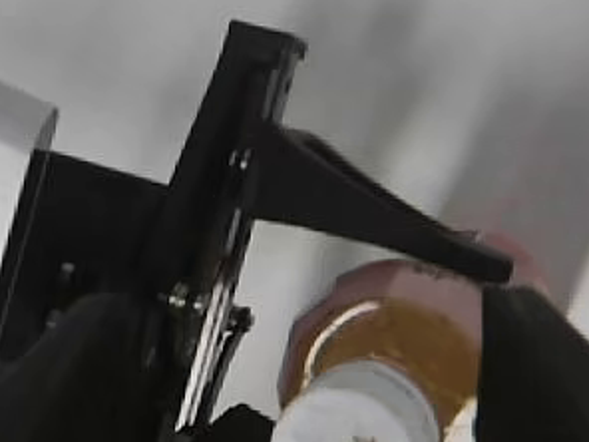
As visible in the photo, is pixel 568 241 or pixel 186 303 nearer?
pixel 186 303

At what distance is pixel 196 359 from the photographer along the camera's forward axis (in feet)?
0.926

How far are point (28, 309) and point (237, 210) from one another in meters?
0.060

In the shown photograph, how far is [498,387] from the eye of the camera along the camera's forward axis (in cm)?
11.0

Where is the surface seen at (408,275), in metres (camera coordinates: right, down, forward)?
(0.029, 0.014, 0.245)

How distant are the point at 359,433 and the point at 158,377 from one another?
102 millimetres

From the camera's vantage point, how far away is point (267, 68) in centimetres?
27.6

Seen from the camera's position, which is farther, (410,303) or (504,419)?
(410,303)

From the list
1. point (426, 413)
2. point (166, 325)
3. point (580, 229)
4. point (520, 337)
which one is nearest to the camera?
point (520, 337)

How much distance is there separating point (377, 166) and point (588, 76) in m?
0.091

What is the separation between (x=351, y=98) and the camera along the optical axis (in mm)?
406

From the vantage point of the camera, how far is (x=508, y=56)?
0.382 m

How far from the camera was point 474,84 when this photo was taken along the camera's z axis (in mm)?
388

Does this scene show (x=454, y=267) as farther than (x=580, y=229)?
No

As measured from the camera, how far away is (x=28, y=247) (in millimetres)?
252

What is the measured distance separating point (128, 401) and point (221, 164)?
154 mm

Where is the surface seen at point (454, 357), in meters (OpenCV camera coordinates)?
(0.037, 0.031, 0.224)

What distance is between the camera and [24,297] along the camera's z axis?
0.819 feet

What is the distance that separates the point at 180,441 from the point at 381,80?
0.598 ft

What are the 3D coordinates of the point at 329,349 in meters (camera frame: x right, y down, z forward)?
(0.008, 0.030, 0.235)

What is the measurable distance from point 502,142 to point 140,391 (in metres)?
0.188

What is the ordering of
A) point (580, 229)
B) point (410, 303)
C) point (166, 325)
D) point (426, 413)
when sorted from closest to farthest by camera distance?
point (426, 413) → point (410, 303) → point (166, 325) → point (580, 229)

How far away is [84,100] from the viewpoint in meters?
0.449
